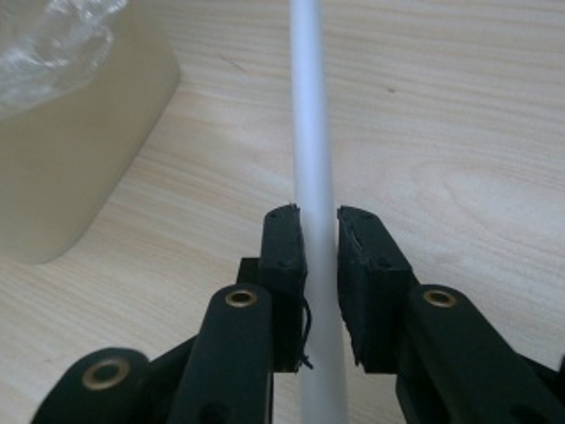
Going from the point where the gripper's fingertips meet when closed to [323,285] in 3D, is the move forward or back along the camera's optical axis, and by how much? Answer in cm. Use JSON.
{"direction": "back", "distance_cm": 1.7}

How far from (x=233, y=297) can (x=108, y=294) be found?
0.120m

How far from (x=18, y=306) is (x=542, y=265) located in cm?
22.1

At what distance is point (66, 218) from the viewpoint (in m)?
0.172

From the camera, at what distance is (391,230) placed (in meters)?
0.159

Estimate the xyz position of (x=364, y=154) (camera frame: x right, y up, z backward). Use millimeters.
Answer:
(38, 26, -177)

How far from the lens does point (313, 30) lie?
0.141m

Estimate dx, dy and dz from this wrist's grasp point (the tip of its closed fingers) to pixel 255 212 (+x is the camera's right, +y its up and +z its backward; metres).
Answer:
(-0.022, 0.006, -0.061)

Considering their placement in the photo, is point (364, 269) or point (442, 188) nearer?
point (364, 269)

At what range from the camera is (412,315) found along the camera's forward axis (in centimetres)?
6.9

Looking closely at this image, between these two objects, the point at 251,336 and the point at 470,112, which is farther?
the point at 470,112

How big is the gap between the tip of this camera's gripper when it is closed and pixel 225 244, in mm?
67

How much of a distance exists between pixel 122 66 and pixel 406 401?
17.3cm

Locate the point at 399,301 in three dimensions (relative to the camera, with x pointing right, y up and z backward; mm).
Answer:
(23, -17, -75)

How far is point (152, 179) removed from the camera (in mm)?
192

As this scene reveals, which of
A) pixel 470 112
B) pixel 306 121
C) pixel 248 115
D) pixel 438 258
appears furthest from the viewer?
pixel 248 115

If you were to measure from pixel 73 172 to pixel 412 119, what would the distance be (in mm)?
155

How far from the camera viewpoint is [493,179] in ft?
0.527

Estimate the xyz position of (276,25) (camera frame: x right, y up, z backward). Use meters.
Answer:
(-0.004, 0.110, -0.226)

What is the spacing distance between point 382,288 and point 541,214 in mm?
114

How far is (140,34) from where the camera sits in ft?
0.583

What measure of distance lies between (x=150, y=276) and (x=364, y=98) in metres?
0.132

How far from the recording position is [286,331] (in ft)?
0.254

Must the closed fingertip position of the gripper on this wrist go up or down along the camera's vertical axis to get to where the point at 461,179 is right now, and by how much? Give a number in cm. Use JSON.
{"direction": "up", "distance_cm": 2.0}

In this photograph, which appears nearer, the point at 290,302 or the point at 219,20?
the point at 290,302

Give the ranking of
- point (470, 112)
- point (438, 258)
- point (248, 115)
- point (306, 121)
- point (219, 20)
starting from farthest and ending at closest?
point (219, 20) > point (248, 115) > point (470, 112) > point (438, 258) > point (306, 121)

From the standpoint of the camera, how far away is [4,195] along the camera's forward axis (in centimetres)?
14.3
